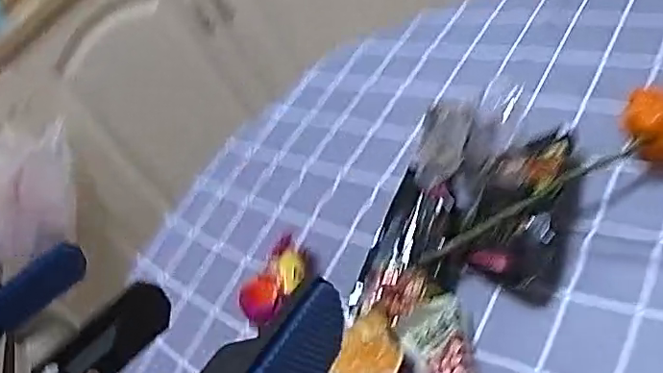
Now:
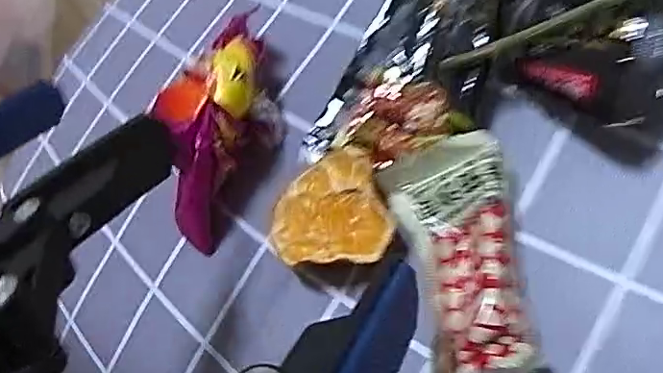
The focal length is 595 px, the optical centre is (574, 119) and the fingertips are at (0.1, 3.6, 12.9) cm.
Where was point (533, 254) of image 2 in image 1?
[485, 364]
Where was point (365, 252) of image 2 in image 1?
[388, 372]
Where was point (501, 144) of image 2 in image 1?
[460, 301]
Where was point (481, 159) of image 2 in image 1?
[449, 310]
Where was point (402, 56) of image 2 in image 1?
[395, 255]
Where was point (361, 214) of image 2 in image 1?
[384, 351]
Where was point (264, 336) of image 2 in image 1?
out of view
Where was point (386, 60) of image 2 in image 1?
[386, 258]
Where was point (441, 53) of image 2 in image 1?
[419, 252]
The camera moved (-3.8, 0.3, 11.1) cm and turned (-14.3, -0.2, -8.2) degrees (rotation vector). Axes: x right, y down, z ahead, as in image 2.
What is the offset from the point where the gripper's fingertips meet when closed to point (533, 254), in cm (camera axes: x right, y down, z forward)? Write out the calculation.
Same point in image 1: (485, 364)
Lens distortion: too large to triangulate
Estimated depth ~ 14.8 cm
Right of the camera = (x - centre x) * depth / focal length = (533 - 574) * 14.8 / 595 = -1.0 cm
Down from the camera = (y - centre y) * depth / focal length = (254 - 119) * 14.8 / 595 = 3.4 cm
Offset = (right, down, depth) - fingertips = (-1.0, 3.4, 14.8) - (0.1, 3.6, 12.9) = (-1.1, -0.2, 1.9) cm
If I closed now, would that point be between the fingertips? no
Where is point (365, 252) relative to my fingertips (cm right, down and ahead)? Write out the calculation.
Same point in image 1: (388, 372)
Lens distortion: too large to triangulate
Estimated depth ~ 14.3 cm
Right of the camera ~ -5.4 cm
Down from the camera ~ 3.4 cm
Offset = (right, down, depth) - fingertips = (-5.4, 3.4, 14.3) - (0.1, 3.6, 12.9) = (-5.5, -0.2, 1.4) cm
If I closed now, would that point be between the fingertips? no
